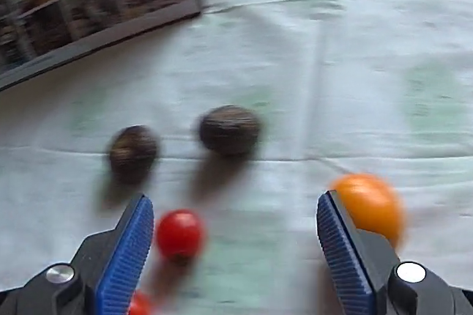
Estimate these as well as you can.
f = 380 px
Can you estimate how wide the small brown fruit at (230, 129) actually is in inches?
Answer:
1.4 inches
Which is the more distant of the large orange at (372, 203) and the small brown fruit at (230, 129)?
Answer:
The small brown fruit
